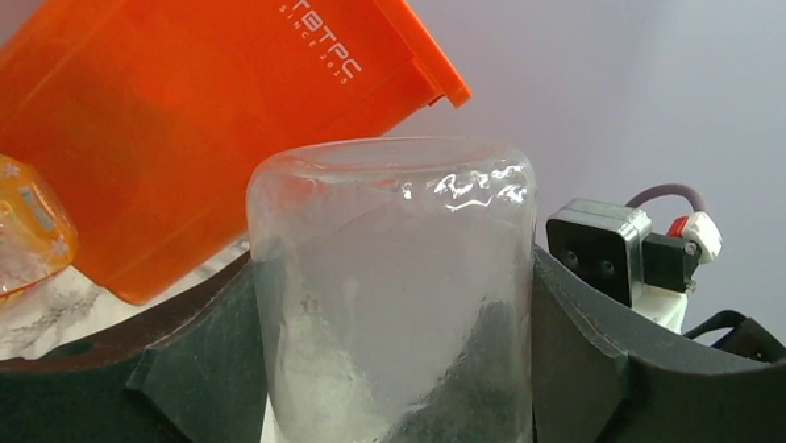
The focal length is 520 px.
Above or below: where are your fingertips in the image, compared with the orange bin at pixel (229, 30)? Below
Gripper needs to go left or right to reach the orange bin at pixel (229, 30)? Left
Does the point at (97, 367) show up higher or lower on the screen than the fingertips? Lower
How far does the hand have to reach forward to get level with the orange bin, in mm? 268 mm
